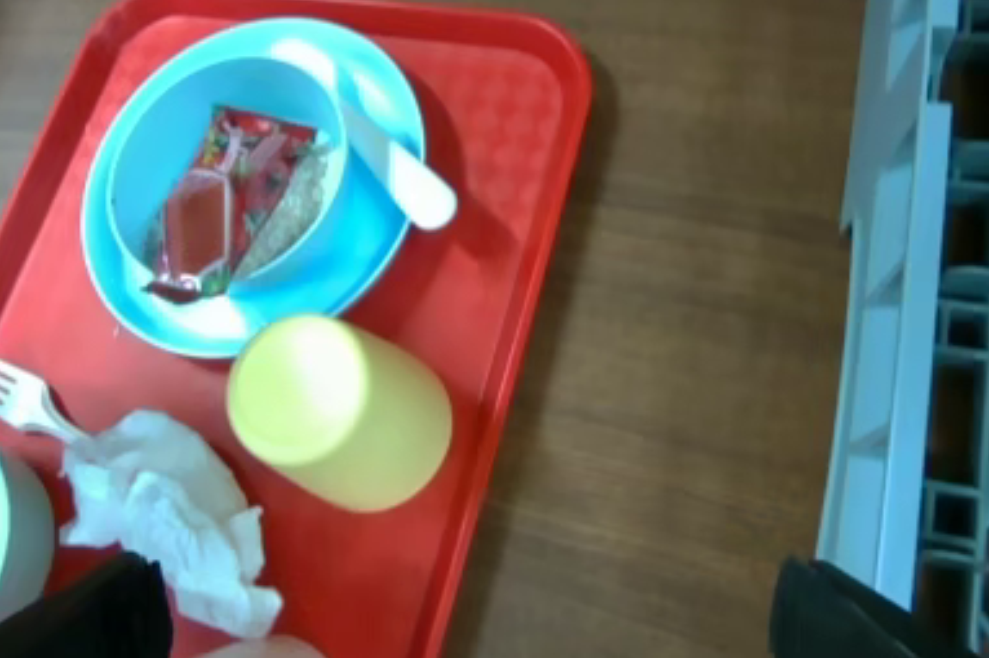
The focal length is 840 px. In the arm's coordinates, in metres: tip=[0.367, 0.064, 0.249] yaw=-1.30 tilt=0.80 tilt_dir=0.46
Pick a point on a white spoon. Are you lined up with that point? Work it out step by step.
White spoon: at (404, 166)
Spot straight below the gripper: (601, 599)
Offset right in the picture ~ -0.077 m
Offset up in the picture ~ 0.184 m
Picture right, in the arm's axes = (cos(yaw), sin(yaw)) = (cos(-1.30), sin(-1.30)) = (0.267, -0.964)
Picture up, in the arm's axes = (-sin(yaw), cos(yaw)) = (0.964, 0.267)
Move = offset right * picture right + offset up * picture up = -0.077 * (0.267, -0.964) + 0.184 * (0.964, 0.267) = (0.157, 0.123) m
Target = tip + move = (0.367, 0.064) + (0.157, 0.123) = (0.524, 0.187) m
Distance to move = sqrt(0.157**2 + 0.123**2) = 0.199 m
Lined up (within 0.02 m)? 0.199 >= 0.02, so no
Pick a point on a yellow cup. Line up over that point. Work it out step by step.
Yellow cup: at (336, 414)
Spot straight below the gripper: (601, 599)
Offset right in the picture ~ -0.084 m
Offset up in the picture ~ 0.061 m
Picture right, in the arm's axes = (cos(yaw), sin(yaw)) = (cos(-1.30), sin(-1.30)) = (0.267, -0.964)
Picture up, in the arm's axes = (-sin(yaw), cos(yaw)) = (0.964, 0.267)
Move = offset right * picture right + offset up * picture up = -0.084 * (0.267, -0.964) + 0.061 * (0.964, 0.267) = (0.036, 0.097) m
Target = tip + move = (0.367, 0.064) + (0.036, 0.097) = (0.403, 0.161) m
Distance to move = sqrt(0.036**2 + 0.097**2) = 0.103 m
Lined up before the move (within 0.02 m)? 0.103 >= 0.02, so no
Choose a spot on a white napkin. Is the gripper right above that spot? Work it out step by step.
White napkin: at (182, 509)
Spot straight below the gripper: (601, 599)
Offset right in the picture ~ -0.149 m
Offset up in the picture ~ 0.031 m
Picture right, in the arm's axes = (cos(yaw), sin(yaw)) = (cos(-1.30), sin(-1.30)) = (0.267, -0.964)
Picture up, in the arm's axes = (-sin(yaw), cos(yaw)) = (0.964, 0.267)
Move = offset right * picture right + offset up * picture up = -0.149 * (0.267, -0.964) + 0.031 * (0.964, 0.267) = (-0.010, 0.152) m
Target = tip + move = (0.367, 0.064) + (-0.010, 0.152) = (0.357, 0.216) m
Distance to move = sqrt((-0.010)**2 + 0.152**2) = 0.152 m
Lined up (within 0.02 m)? 0.152 >= 0.02, so no
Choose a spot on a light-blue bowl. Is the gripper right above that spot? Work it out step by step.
Light-blue bowl: at (122, 138)
Spot straight below the gripper: (601, 599)
Offset right in the picture ~ -0.234 m
Offset up in the picture ~ 0.225 m
Picture right, in the arm's axes = (cos(yaw), sin(yaw)) = (cos(-1.30), sin(-1.30)) = (0.267, -0.964)
Picture up, in the arm's axes = (-sin(yaw), cos(yaw)) = (0.964, 0.267)
Move = offset right * picture right + offset up * picture up = -0.234 * (0.267, -0.964) + 0.225 * (0.964, 0.267) = (0.154, 0.286) m
Target = tip + move = (0.367, 0.064) + (0.154, 0.286) = (0.521, 0.350) m
Distance to move = sqrt(0.154**2 + 0.286**2) = 0.325 m
Lined up (within 0.02 m)? 0.325 >= 0.02, so no
